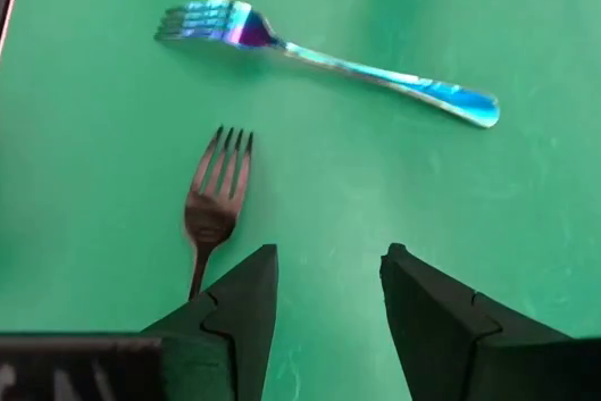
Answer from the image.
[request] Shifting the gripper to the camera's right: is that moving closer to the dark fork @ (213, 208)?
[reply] No
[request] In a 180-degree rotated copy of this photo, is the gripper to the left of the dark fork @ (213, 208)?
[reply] Yes
